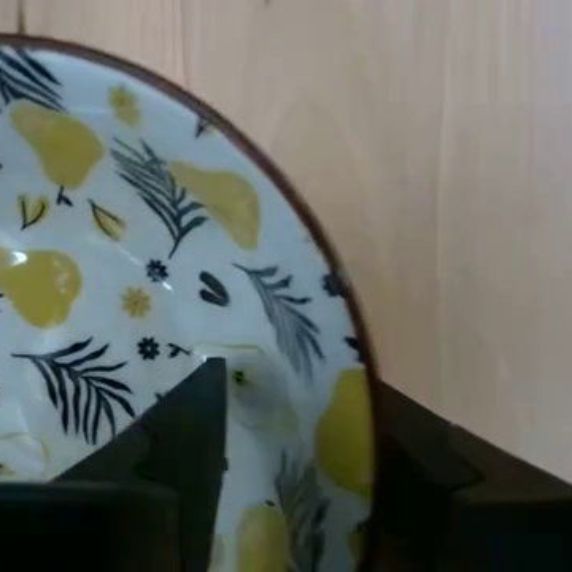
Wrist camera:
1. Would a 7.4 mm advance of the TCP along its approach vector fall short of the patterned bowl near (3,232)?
Yes
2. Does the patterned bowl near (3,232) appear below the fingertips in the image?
No
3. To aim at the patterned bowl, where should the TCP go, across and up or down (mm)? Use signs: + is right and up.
-58, 28
